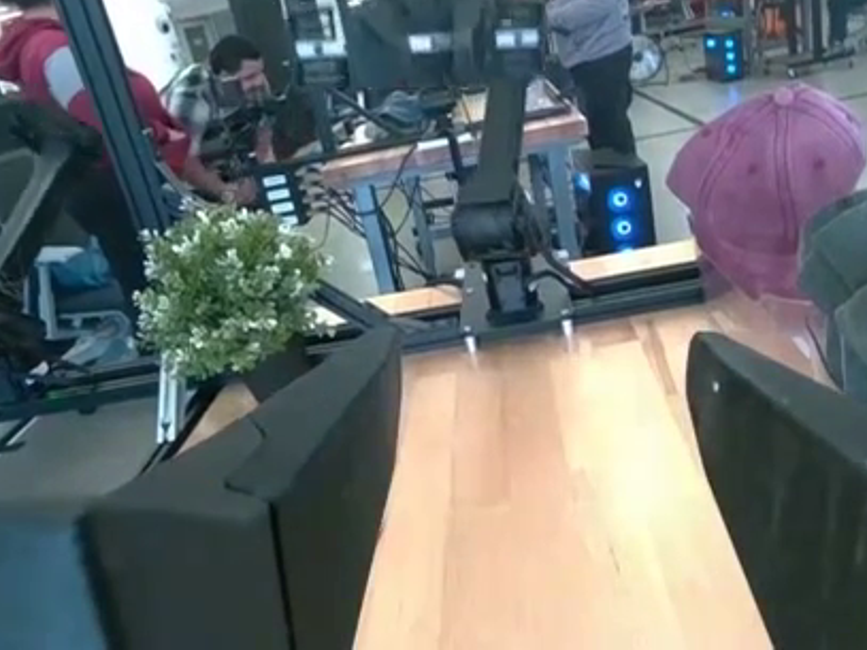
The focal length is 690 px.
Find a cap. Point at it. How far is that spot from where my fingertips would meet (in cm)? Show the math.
Where the fingertips would meet: pixel (541, 383), depth: about 10.9 cm
Cap: pixel (767, 163), depth: about 62.5 cm
Ahead = object depth - fingertip depth = 62.5 - 10.9 = 51.6 cm
Right of the fingertips: about 25.6 cm
Down from the fingertips: about -11.2 cm
Total distance = sqrt(ahead^2 + right^2 + down^2) = sqrt(51.6^2 + 25.6^2 + (-11.2)^2) = 58.7 cm
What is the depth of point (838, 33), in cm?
492.2
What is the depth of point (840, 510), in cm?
6.8
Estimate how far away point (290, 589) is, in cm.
6.3
